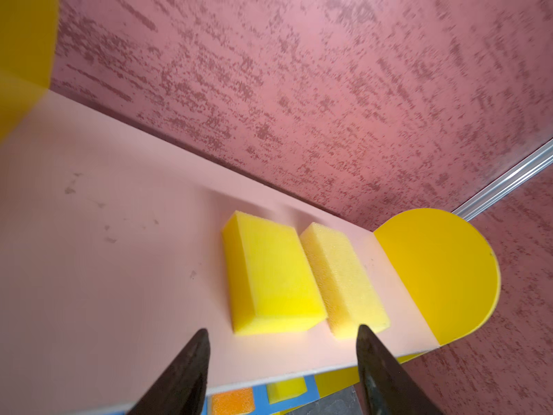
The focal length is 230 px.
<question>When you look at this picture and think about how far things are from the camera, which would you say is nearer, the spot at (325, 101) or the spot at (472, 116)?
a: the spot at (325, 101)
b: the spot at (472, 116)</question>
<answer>a</answer>
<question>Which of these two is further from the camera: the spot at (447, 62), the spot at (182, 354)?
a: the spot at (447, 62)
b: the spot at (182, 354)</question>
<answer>a</answer>
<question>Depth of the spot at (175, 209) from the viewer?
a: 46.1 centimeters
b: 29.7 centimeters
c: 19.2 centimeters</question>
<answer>c</answer>
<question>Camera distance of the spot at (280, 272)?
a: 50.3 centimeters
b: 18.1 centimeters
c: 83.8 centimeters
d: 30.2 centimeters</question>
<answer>b</answer>
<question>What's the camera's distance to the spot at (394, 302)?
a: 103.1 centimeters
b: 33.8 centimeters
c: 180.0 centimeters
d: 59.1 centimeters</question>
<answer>b</answer>
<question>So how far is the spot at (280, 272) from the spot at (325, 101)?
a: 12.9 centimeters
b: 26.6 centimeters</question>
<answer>b</answer>
